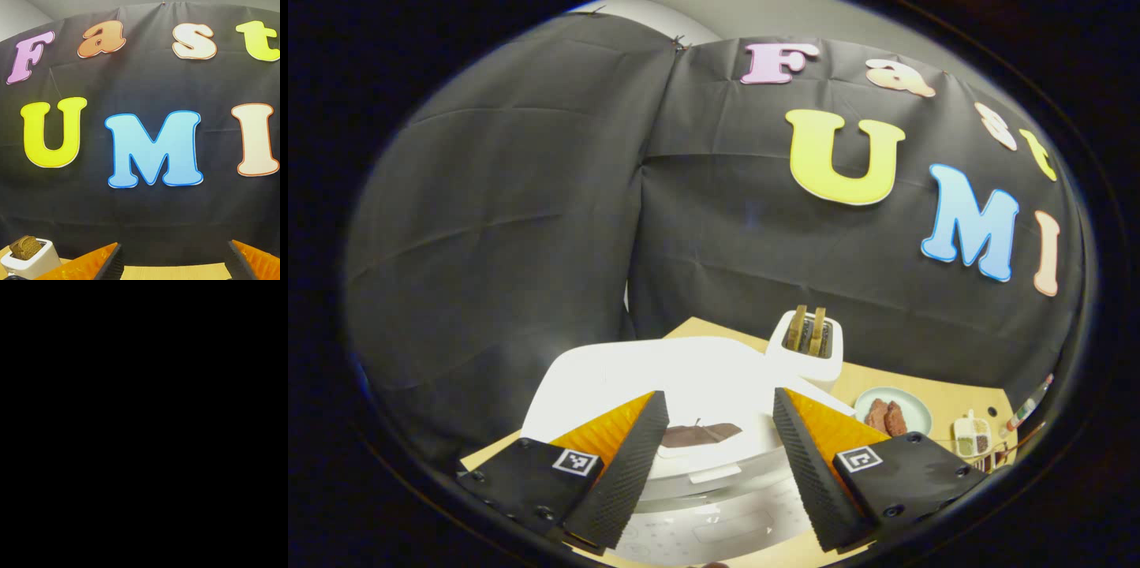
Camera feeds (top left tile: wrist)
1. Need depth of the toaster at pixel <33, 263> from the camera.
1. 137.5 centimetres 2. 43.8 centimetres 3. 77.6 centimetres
2
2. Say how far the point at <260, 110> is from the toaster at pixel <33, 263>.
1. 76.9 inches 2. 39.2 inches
2
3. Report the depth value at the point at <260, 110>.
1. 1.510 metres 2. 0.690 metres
2
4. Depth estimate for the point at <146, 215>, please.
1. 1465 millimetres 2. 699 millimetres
2
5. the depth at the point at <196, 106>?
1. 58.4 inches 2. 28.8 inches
2
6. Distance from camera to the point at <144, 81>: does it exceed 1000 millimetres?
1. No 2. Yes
1
